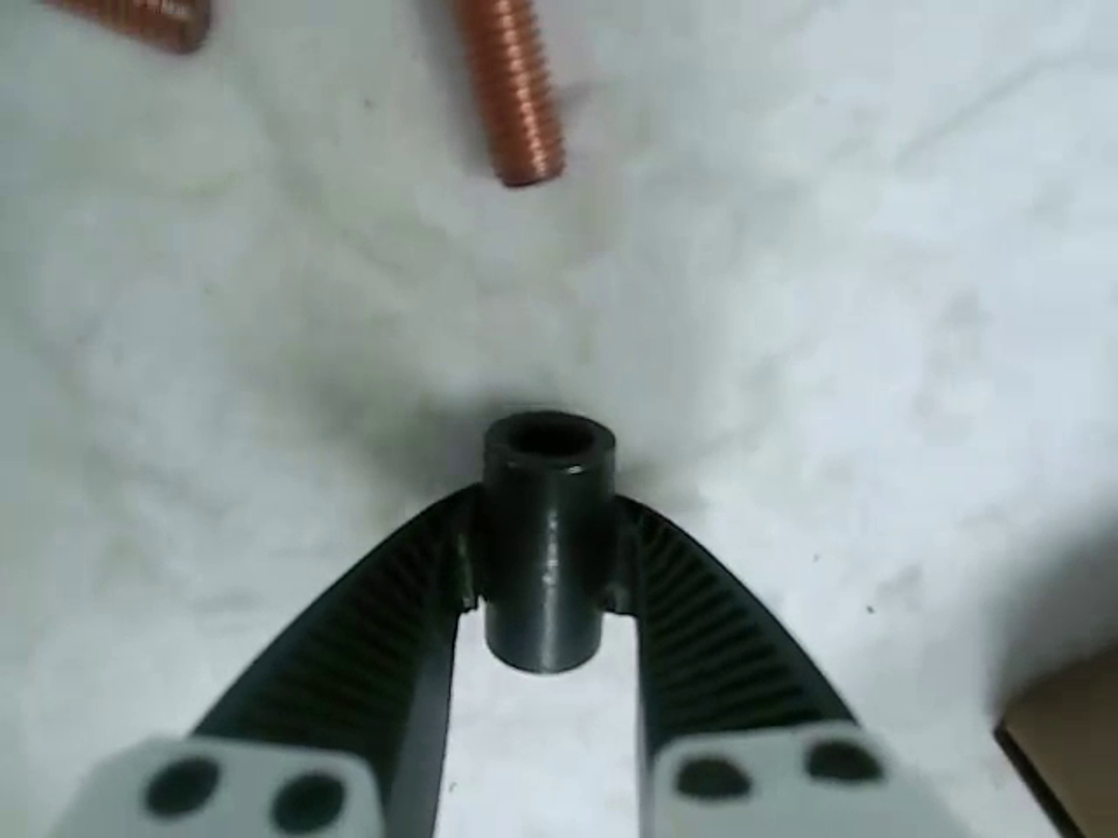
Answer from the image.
1. open gripper how much for the held sleeve located at x=551, y=603 (cm)?
Around 2.3 cm, I'd say.
2. How much length does the held sleeve located at x=551, y=603 have (cm)?
Best guess, 3.9 cm.
